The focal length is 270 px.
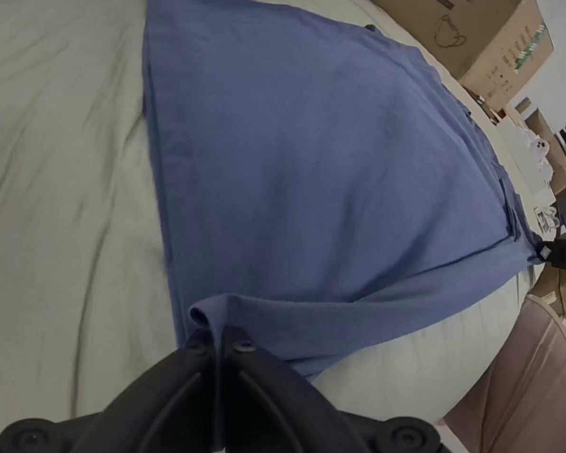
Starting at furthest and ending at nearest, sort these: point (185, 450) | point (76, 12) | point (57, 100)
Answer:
point (76, 12)
point (57, 100)
point (185, 450)

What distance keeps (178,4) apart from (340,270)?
0.336 metres

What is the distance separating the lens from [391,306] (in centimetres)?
18.9

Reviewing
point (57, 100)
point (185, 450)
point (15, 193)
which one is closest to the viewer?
point (185, 450)

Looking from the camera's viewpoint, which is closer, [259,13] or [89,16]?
[89,16]

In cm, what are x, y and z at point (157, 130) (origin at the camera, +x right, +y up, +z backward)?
(-8.0, 6.4, -15.7)

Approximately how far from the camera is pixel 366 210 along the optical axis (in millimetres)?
210

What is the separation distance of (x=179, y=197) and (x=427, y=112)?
1.263ft

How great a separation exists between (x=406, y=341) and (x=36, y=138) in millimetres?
333

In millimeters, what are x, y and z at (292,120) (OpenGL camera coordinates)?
(11, 85, -211)

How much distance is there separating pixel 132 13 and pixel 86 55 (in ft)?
0.360

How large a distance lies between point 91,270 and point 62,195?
1.85 inches

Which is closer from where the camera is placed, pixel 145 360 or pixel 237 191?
pixel 145 360

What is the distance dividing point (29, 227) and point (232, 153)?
134mm

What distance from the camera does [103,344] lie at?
9.6 centimetres

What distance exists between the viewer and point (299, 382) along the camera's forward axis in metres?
0.072

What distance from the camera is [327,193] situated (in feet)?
0.650

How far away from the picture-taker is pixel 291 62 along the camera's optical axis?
0.839ft

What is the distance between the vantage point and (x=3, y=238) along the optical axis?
0.280 ft

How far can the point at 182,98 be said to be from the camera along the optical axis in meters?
0.175

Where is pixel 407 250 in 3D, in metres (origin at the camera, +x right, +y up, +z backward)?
(0.105, -0.020, -0.215)

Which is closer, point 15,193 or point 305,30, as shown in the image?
point 15,193

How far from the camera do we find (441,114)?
1.296ft
